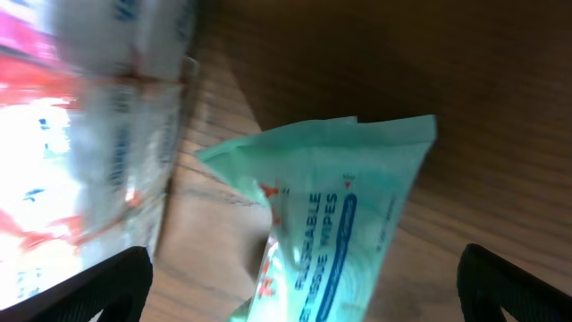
1. Which way must you shift to be aligned with the PanTree pouch: left or right?
Right
2. What vertical correction in the tool frame aligns the tool tip with the PanTree pouch, in cm? Round it. Write numbers in words.
Three centimetres up
